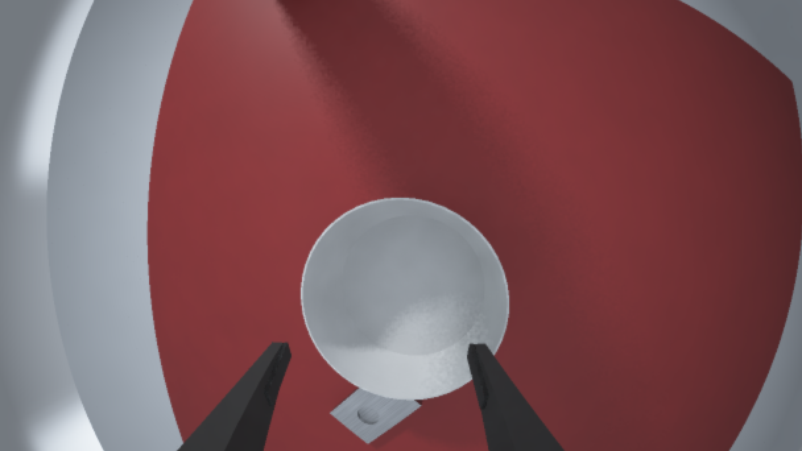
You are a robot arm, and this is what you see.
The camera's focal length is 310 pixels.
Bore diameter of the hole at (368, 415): 21 millimetres
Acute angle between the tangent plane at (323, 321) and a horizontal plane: 82°
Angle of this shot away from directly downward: 11°
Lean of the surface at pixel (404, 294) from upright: 90°
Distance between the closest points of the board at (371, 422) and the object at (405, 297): 16 millimetres
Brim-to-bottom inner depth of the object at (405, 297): 49 millimetres
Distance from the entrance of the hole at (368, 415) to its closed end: 4 millimetres
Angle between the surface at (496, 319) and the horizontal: 82°
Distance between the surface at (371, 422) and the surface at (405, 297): 131 millimetres
